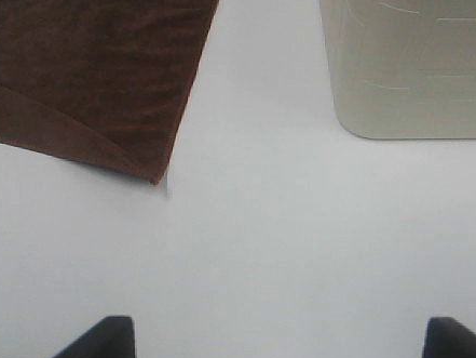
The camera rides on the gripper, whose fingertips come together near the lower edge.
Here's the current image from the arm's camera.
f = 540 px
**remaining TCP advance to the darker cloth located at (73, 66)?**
0.388 m.

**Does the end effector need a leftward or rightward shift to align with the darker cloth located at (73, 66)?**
Left.

